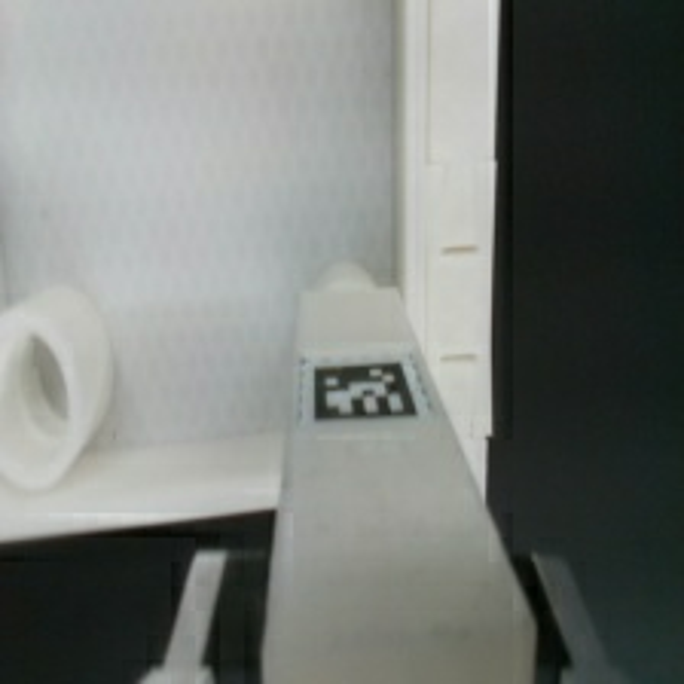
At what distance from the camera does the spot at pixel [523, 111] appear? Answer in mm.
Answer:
about 174 mm
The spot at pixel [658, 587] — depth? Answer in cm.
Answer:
about 20.0 cm
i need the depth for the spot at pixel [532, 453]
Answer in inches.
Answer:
about 7.5 in
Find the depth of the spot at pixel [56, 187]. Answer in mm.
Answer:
about 169 mm
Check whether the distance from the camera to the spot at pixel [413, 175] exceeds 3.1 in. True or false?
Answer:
true
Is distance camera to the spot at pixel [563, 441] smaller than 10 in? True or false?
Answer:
true
